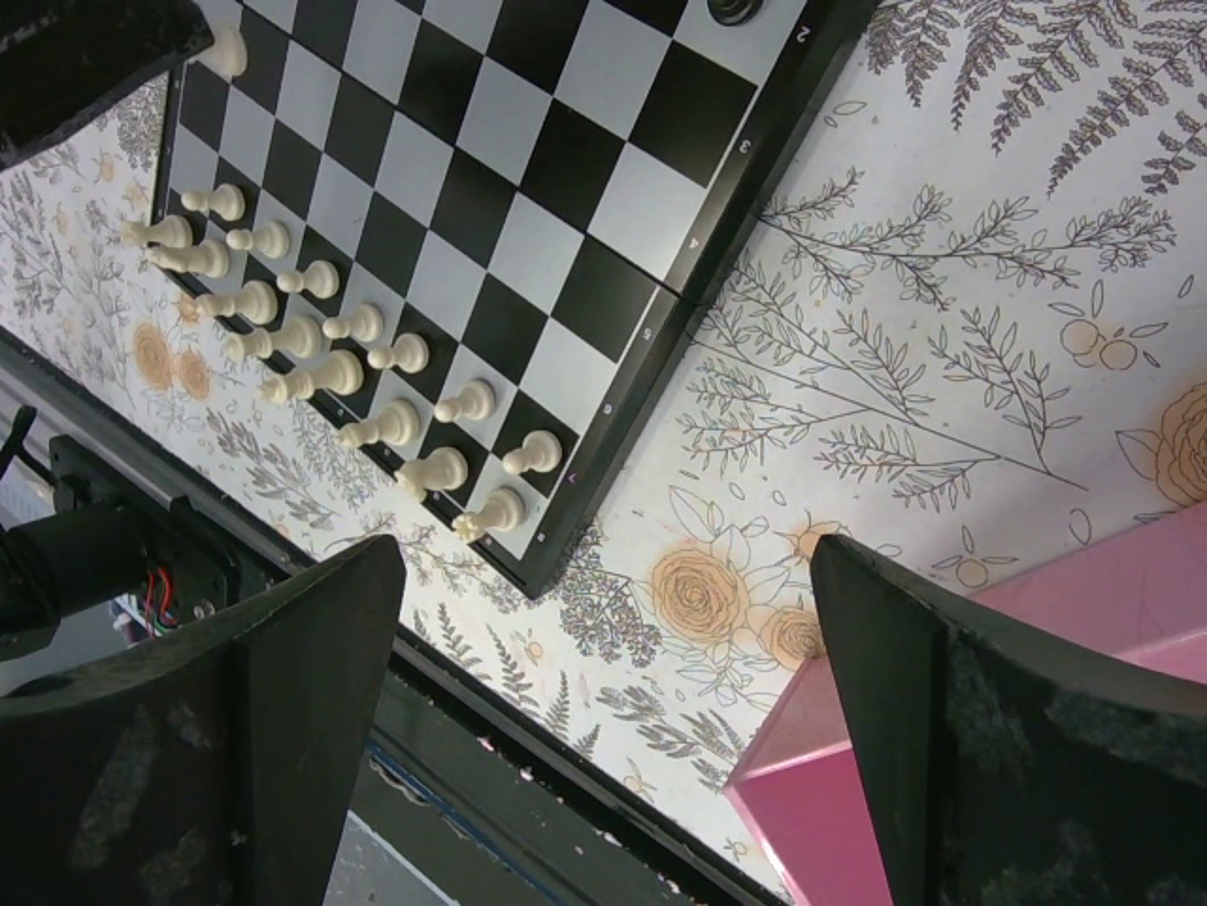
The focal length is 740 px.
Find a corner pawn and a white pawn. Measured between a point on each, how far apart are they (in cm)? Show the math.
Corner pawn: at (500, 514), depth ≈ 28.9 cm
White pawn: at (408, 353), depth ≈ 29.4 cm
Difference in the image plane ≈ 7.4 cm
Depth difference = 29.4 - 28.9 = 0.5 cm
Total distance = √(difference in the image plane² + depth difference²) = √(7.4² + 0.5²) = 7.4 cm
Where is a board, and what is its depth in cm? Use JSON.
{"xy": [534, 178], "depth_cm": 25.3}
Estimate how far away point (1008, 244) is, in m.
0.203
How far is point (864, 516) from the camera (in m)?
0.243
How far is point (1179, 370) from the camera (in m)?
0.191
